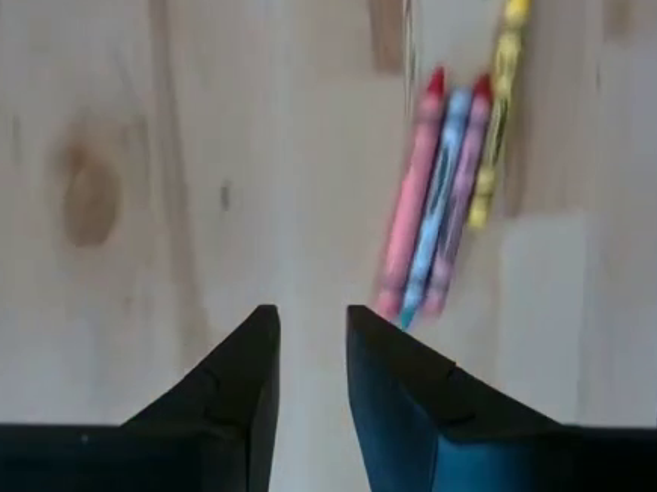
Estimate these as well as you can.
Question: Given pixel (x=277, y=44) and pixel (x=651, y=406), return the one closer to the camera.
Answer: pixel (x=277, y=44)

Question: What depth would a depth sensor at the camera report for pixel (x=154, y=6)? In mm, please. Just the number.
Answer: 146

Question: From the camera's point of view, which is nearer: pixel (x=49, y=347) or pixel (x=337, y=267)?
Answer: pixel (x=49, y=347)

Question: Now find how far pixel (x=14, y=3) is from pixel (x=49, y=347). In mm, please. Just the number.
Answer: 106

